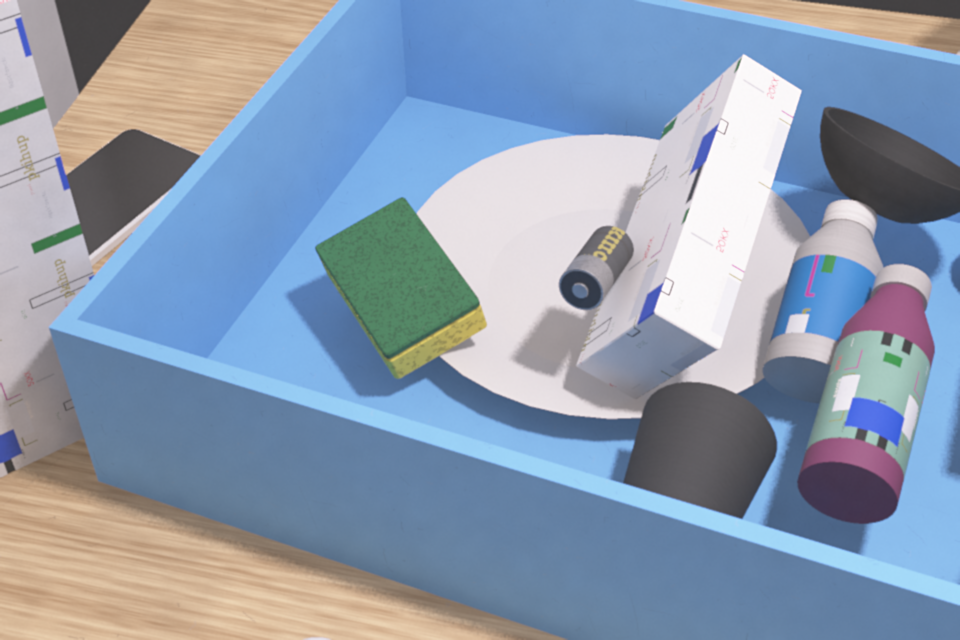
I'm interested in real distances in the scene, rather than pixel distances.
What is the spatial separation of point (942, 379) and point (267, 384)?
40.1 centimetres

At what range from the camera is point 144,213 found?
0.955 meters

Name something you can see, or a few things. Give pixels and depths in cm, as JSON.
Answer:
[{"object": "bottle", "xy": [871, 403], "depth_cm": 70.1}, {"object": "box", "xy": [692, 231], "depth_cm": 75.3}]

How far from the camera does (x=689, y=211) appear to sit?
75.7 centimetres

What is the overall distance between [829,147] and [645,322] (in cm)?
17.6

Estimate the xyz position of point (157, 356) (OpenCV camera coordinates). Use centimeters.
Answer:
(-15.7, 1.8, 70.0)

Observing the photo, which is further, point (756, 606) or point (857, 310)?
point (857, 310)

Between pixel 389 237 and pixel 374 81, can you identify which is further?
pixel 374 81

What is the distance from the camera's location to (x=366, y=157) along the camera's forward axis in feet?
3.280

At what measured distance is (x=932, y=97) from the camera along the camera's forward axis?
2.899 feet

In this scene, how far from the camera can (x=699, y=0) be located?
1141 millimetres

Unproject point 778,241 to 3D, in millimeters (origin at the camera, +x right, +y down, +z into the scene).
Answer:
(187, -49, 901)

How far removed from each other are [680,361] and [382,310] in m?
0.174

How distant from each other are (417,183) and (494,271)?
108 mm

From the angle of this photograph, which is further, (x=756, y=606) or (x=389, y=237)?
(x=389, y=237)

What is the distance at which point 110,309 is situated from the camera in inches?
29.42

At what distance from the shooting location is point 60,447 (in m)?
0.816

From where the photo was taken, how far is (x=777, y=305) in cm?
86.3
